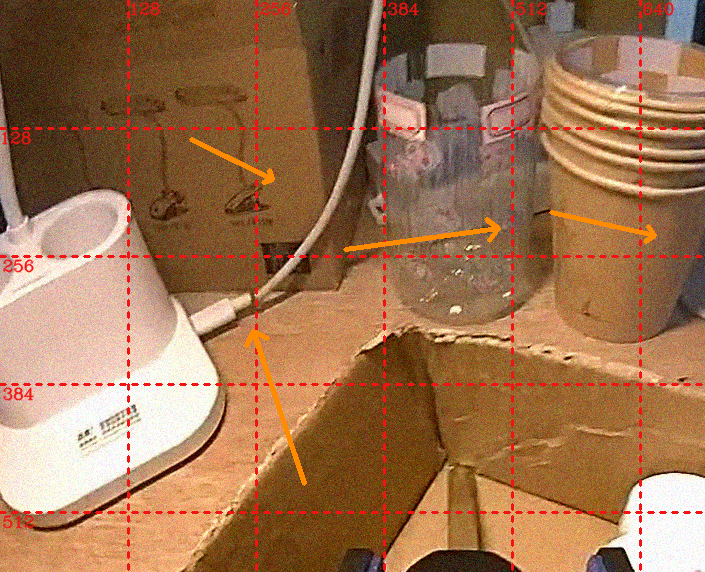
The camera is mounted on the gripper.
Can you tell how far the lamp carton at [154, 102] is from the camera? about 10.1 in
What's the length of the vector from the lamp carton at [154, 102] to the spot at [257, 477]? about 6.7 in
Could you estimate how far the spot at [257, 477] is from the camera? about 6.0 in
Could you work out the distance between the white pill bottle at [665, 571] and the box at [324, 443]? about 3.7 in
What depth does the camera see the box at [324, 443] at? about 6.7 in
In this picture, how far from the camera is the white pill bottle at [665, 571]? about 5.3 in
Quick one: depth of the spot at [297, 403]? about 10.2 in
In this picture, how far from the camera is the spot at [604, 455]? about 7.0 in
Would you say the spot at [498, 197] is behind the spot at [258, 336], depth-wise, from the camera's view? no
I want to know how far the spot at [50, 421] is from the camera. about 9.9 in
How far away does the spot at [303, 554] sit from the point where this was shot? about 6.6 in
